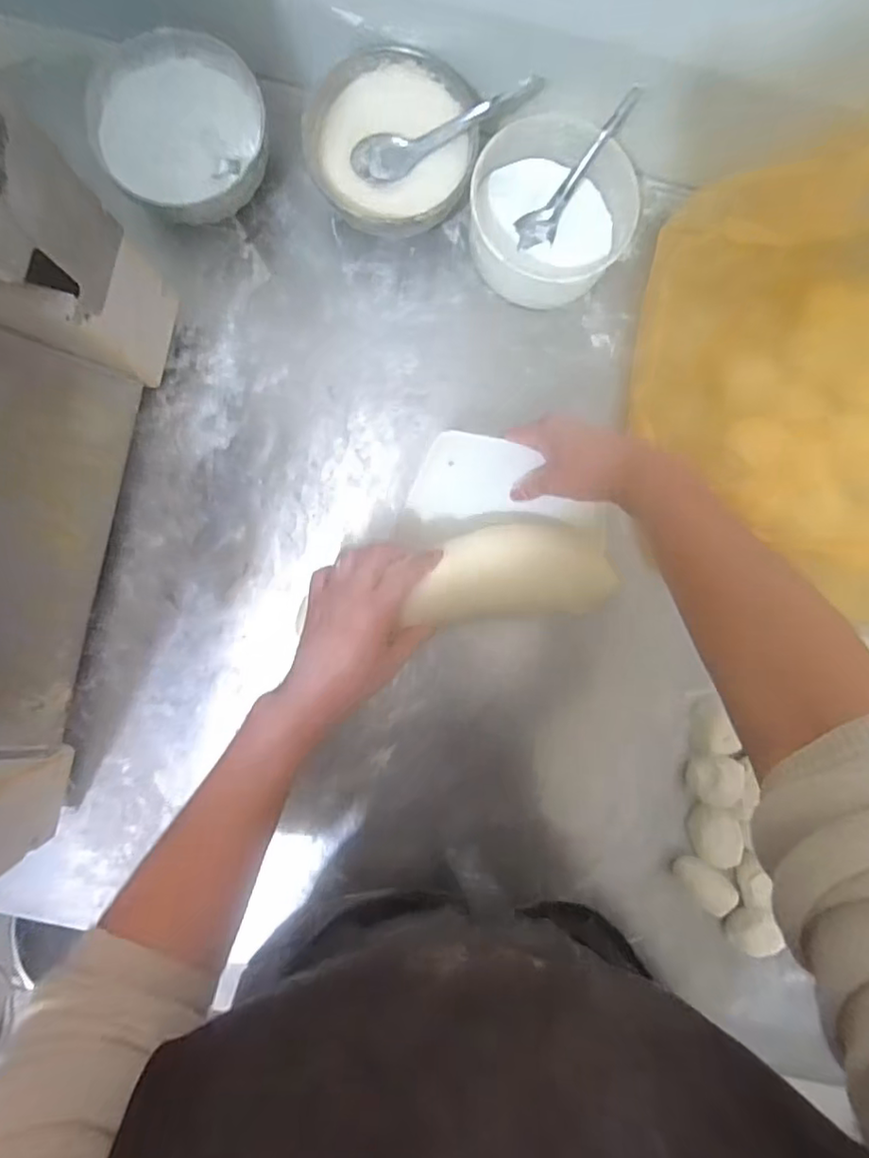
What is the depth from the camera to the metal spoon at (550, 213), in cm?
50.4
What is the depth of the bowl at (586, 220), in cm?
51.2
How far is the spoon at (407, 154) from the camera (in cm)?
48.0
